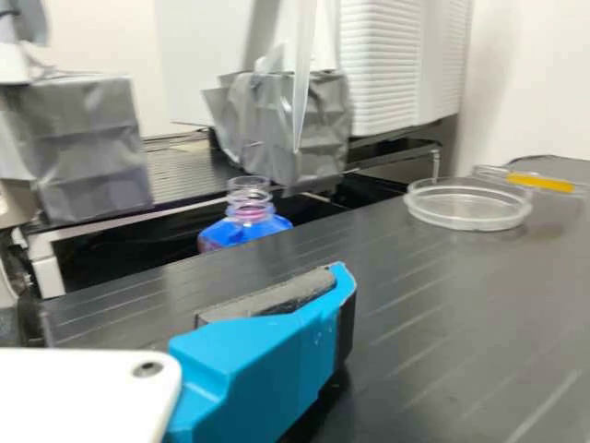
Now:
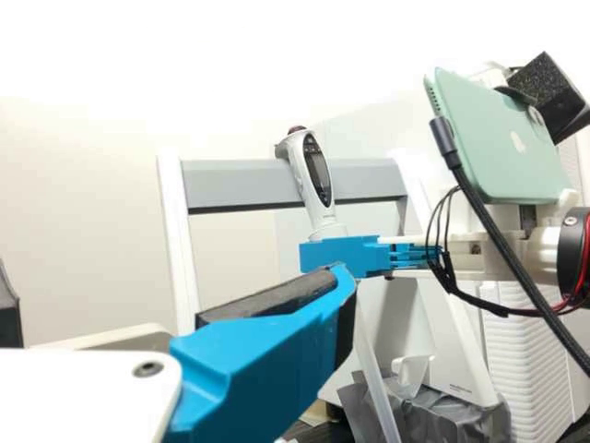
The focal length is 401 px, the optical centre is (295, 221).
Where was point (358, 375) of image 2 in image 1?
[225, 79]
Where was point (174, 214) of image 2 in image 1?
out of view
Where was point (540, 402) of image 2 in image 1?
[381, 86]
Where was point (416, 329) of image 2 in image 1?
[281, 25]
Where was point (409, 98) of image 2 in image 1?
out of view
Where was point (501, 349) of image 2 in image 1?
[352, 29]
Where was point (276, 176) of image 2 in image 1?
out of view
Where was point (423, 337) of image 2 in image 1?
[287, 32]
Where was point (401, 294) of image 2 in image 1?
out of view
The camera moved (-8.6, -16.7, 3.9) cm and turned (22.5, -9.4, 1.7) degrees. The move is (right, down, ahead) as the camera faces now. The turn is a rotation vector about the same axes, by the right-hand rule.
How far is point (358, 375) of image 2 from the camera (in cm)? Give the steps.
Same point in image 1: (225, 79)
Lens distortion: small
Without the rotation = (225, 79) rotated by (-22.5, 9.4, -1.7) degrees = (293, 244)
Parallax in y = 244 - 375 = -131 px
Pixels from centre = 244 - 221 = 23 px
Depth = (focal length * move down - pixels from centre * move ahead) / parallax = (401 * (-16.7) - 23 * 3.9) / (-131) = (-6696.7 - 89.7) / (-131) = -6786.4 / (-131) = 51.8 cm
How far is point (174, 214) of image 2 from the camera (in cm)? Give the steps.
Same point in image 1: out of view, so can't triangulate
Depth: about 35.6 cm
